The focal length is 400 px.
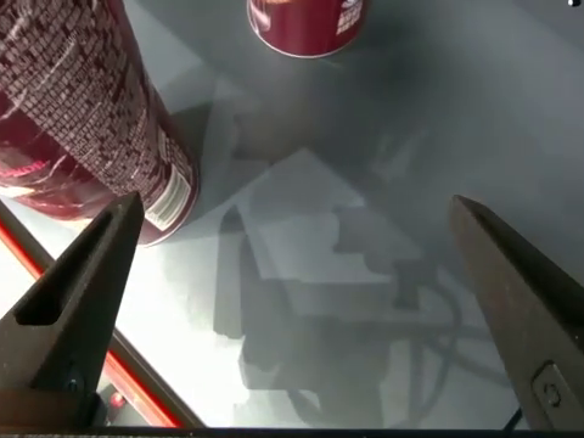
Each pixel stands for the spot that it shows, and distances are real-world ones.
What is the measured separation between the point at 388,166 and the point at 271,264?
0.082m

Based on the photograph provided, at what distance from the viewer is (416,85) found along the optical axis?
228mm

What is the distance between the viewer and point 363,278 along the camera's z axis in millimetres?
202

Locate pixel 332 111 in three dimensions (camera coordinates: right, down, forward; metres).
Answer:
(0.023, -0.060, 0.223)

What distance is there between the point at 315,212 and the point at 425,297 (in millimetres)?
69

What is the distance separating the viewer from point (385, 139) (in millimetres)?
220

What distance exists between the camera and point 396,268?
20.4cm

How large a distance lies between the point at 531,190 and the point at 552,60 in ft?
0.271

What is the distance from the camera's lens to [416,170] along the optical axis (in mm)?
217

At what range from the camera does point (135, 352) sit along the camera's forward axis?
0.192m

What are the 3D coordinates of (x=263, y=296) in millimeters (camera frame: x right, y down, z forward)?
(-14, 39, 199)

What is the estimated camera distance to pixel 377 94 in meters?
0.227

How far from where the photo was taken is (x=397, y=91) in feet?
0.745

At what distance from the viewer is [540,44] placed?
9.37 inches

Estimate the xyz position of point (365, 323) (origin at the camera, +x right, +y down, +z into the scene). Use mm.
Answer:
(36, 51, 197)

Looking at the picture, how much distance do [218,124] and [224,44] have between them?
0.171 feet

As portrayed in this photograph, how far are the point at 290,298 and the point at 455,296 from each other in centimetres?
8.2

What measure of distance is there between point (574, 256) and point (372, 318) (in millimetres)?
108
